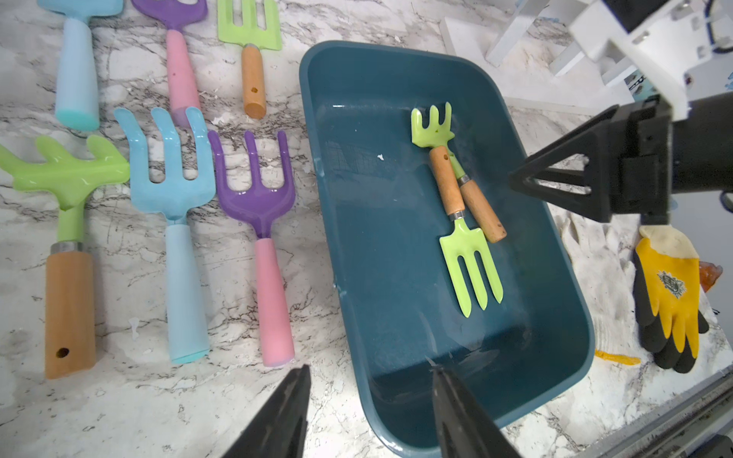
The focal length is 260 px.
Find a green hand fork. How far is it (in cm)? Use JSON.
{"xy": [464, 242], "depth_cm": 31.1}
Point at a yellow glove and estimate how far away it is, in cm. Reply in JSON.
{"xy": [665, 255], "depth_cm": 43.2}
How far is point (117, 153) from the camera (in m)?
0.22
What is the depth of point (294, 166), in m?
0.28
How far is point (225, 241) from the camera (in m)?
0.24
